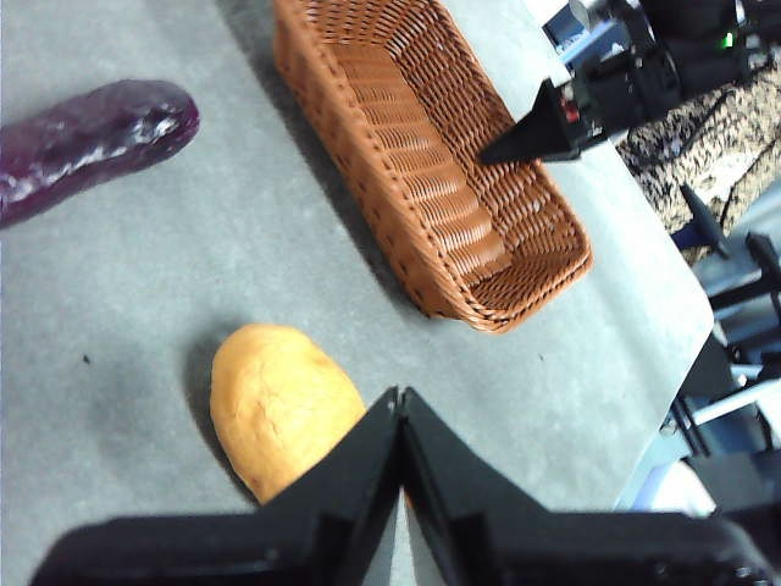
Quick check: the potato at (282, 404) or the basket at (427, 160), which is closer to the claw? Tell me briefly. Answer: The potato.
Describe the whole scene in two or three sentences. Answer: A camera looks down at a grey tabletop holding a shiny dark purple eggplant, a yellow potato-like object and an empty brown woven basket. Dark gripper fingers show at the bottom edge, and another black robot arm reaches over the basket from the upper right. Beyond the table's edge is a cluttered, blurry background.
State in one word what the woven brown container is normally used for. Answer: Storage
Move the jaws to point at the eggplant at (92, 147): how far each way? Report lengths in centimeters. Tell me briefly. Answer: Roughly 13.7 centimetres left and 4.6 centimetres up.
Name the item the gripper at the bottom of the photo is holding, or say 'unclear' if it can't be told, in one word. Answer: Unclear
How far forward, along the gripper's axis, is the eggplant at (92, 147) from the tips of the jaws? Report lengths in centimeters. Tell me briefly. Answer: Estimated 14.1 centimetres.
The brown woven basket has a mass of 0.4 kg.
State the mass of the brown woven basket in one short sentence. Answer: The brown woven basket has a mass of 0.4 kg.
